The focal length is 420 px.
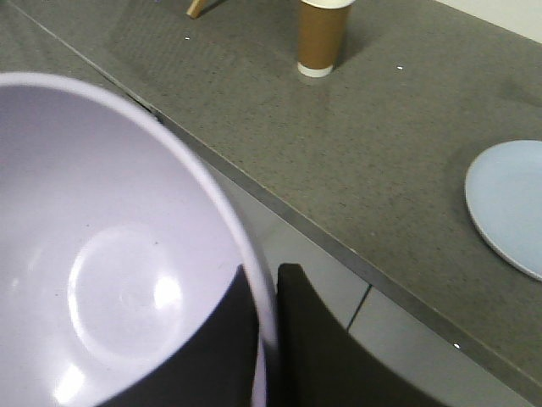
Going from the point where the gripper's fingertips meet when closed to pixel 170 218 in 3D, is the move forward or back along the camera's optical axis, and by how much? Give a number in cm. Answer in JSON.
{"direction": "forward", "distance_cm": 3.2}

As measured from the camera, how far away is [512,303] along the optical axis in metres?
0.483

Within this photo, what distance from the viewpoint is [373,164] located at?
57.6 centimetres

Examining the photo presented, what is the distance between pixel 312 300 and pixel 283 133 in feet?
1.789

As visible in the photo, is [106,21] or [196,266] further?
[106,21]

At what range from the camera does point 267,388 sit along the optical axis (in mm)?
107

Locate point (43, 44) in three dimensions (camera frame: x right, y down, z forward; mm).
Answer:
(-427, -272, 794)

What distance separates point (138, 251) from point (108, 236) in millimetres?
14

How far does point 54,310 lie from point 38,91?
0.287ft

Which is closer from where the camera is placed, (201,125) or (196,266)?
(196,266)

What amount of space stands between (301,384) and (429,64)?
29.03 inches

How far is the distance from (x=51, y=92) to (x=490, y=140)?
2.227 ft

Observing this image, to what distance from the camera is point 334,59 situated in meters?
0.697

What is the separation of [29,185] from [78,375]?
0.072 meters

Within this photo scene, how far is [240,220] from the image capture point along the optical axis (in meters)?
0.109

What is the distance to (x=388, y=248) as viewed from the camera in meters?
0.536

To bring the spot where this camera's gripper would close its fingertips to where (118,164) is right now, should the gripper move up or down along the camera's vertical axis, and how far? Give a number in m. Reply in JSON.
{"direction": "up", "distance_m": 0.039}

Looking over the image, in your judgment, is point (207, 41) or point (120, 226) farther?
point (207, 41)

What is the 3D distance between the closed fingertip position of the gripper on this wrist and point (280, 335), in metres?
0.021

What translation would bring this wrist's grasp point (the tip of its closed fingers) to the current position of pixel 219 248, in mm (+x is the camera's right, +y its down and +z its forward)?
(-18, -10, 23)

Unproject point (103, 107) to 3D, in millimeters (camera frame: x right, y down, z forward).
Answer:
(-50, -24, 125)

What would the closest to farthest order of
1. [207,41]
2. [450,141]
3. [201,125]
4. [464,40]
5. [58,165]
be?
1. [58,165]
2. [450,141]
3. [201,125]
4. [464,40]
5. [207,41]

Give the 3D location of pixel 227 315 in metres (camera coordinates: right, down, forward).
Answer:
(-0.009, 0.026, 0.087)

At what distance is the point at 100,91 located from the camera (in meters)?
0.116

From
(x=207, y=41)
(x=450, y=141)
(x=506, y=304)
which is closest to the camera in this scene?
(x=506, y=304)

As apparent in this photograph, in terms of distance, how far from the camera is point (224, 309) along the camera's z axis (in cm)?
9.0

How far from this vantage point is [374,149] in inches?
23.44
